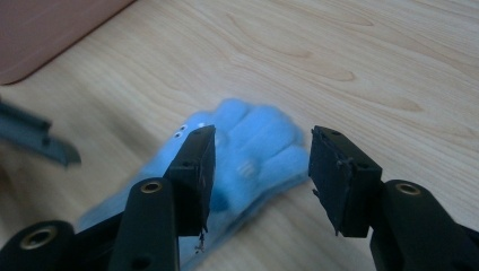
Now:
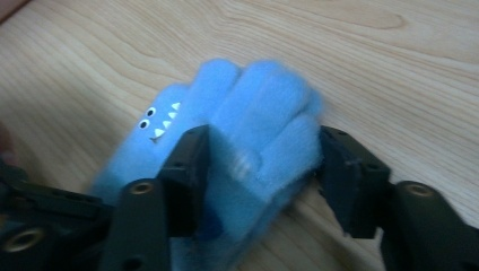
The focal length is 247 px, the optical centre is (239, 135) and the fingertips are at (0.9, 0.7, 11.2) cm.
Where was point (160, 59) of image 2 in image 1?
[183, 92]
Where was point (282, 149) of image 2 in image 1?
[277, 164]
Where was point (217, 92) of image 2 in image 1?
[232, 119]
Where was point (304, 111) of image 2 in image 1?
[293, 142]
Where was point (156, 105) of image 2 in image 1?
[188, 123]
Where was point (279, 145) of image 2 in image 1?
[275, 161]
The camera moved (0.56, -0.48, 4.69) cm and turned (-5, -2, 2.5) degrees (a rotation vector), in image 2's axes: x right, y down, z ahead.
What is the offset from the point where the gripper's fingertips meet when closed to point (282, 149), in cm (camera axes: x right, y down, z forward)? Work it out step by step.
Match in image 1: (277, 164)
Lens distortion: small
With the camera's turn undone = (277, 164) rotated by (5, 2, -2.5) degrees = (286, 141)
Parallax in y = 141 - 149 = -8 px, too small to triangulate
Estimated depth ≈ 8.3 cm
Right of the camera = (x - centre x) × depth / focal length = (282 - 239) × 8.3 / 247 = 1.4 cm
Down from the camera = (y - centre y) × depth / focal length = (149 - 135) × 8.3 / 247 = 0.5 cm
From the fingertips = (right, down, depth) - fingertips = (1.4, 0.5, 8.3) - (0.9, 0.7, 11.2) = (0.5, -0.2, -2.9) cm
Would the fingertips close on that exact spot? maybe
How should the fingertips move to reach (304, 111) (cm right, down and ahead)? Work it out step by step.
Match in image 1: (293, 142)
Lens distortion: small
With the camera's turn undone = (293, 142) rotated by (5, 2, -2.5) degrees = (302, 118)
Parallax in y = 118 - 111 = 7 px, too small to triangulate
Estimated depth ≈ 9.0 cm
Right of the camera = (x - centre x) × depth / focal length = (304 - 239) × 9.0 / 247 = 2.4 cm
Down from the camera = (y - centre y) × depth / focal length = (111 - 135) × 9.0 / 247 = -0.9 cm
From the fingertips = (right, down, depth) - fingertips = (2.4, -0.9, 9.0) - (0.9, 0.7, 11.2) = (1.5, -1.6, -2.2) cm
Would the fingertips close on that exact spot? no
